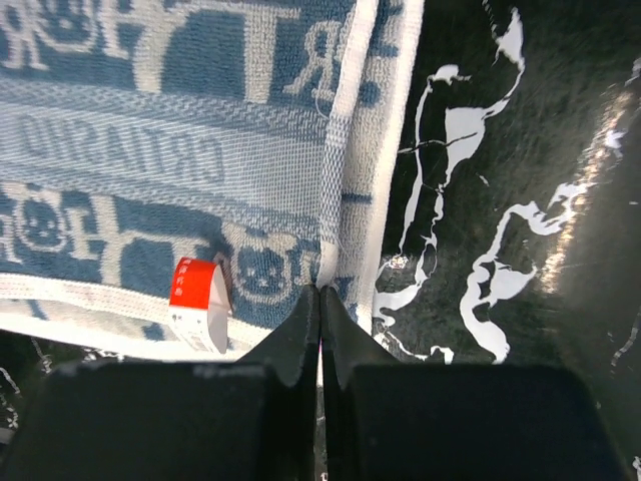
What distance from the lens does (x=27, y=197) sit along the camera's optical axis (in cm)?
16.9

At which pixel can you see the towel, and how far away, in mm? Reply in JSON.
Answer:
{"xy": [150, 150], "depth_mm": 151}

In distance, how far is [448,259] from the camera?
0.504ft

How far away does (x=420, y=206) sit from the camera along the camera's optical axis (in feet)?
0.480

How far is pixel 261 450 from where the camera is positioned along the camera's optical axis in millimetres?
35

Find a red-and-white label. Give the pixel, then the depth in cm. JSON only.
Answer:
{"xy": [195, 291], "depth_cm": 15.2}

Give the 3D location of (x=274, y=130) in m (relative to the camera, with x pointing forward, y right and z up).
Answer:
(0.139, -0.018, 0.041)

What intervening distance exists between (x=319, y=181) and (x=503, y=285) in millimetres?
83

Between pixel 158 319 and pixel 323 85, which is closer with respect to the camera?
pixel 323 85

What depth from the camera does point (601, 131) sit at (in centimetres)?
12.3

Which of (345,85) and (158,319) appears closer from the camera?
(345,85)

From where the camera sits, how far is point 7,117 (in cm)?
15.5

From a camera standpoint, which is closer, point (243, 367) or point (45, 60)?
point (243, 367)

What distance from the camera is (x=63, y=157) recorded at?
0.520ft

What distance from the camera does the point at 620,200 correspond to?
0.131 meters

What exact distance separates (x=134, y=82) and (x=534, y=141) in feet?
0.463

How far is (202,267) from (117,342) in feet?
0.275

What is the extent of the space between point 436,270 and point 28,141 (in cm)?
17.3

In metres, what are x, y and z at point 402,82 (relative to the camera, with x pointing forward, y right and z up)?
(0.125, 0.025, 0.052)
